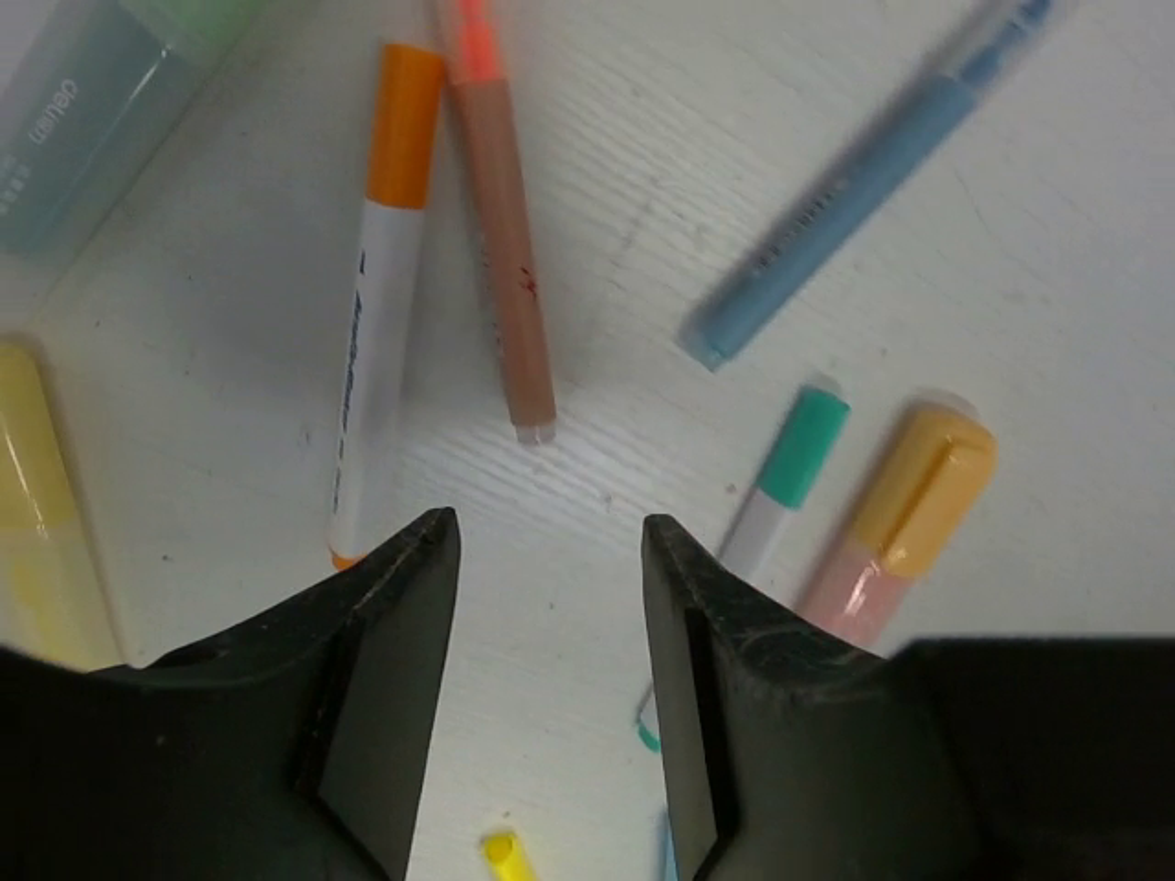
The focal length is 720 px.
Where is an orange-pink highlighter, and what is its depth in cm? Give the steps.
Pixel: (900, 514)
Edge pixels: (856, 499), (942, 547)
Span in pixels = √((942 − 856)² + (547 − 499)²) = 98 px
Real span ≈ 2.6 cm
Distance = focal length × real span / span in pixels = 720 × 2.6 / 98 = 19.1 cm
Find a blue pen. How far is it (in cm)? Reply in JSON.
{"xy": [863, 173], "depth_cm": 16.4}
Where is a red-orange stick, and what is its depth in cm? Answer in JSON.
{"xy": [500, 221], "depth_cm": 15.6}
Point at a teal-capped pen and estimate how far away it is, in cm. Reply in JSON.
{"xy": [779, 478], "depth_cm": 19.4}
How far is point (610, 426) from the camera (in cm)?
18.8
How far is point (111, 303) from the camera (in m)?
0.159
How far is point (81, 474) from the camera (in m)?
0.175
